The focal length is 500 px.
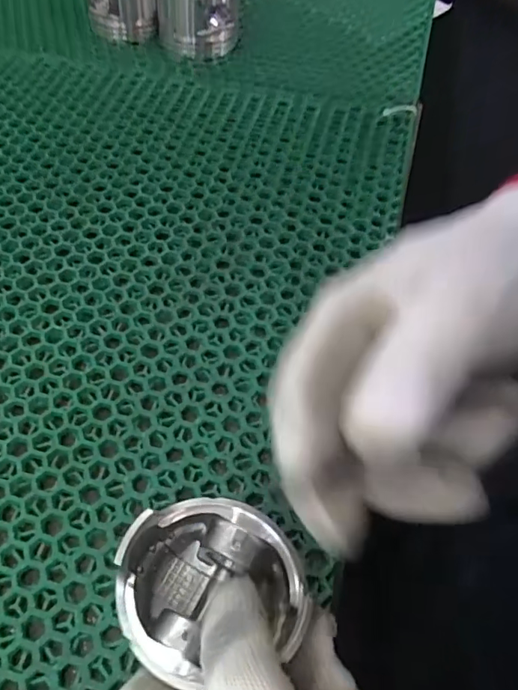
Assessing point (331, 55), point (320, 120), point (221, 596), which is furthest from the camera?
point (331, 55)

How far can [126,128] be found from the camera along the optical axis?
371mm

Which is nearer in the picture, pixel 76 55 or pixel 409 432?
pixel 409 432

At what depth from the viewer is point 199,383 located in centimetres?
25.6

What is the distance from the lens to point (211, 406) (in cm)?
25.0

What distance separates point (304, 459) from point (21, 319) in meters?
0.196

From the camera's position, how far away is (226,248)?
12.39 inches

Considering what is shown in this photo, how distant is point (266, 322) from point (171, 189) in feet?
0.394

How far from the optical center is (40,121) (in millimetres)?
368

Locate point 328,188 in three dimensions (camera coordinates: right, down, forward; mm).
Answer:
(42, -96, 353)

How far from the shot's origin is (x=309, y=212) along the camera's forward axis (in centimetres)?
34.0

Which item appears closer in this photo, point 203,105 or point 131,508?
point 131,508

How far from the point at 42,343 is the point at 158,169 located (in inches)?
5.96

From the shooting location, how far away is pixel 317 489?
135mm

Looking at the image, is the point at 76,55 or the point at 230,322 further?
the point at 76,55

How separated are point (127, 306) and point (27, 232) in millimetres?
84

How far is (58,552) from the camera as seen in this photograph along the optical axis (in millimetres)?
196

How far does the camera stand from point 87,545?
0.200m

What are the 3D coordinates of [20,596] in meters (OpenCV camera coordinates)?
(-0.099, 0.104, 0.185)

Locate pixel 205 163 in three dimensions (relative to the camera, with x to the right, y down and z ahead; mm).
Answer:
(-38, -116, 357)

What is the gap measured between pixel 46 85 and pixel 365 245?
0.881 ft

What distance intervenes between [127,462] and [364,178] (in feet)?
0.808

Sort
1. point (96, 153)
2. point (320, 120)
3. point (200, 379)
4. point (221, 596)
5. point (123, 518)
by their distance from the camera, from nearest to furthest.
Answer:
point (221, 596)
point (123, 518)
point (200, 379)
point (96, 153)
point (320, 120)
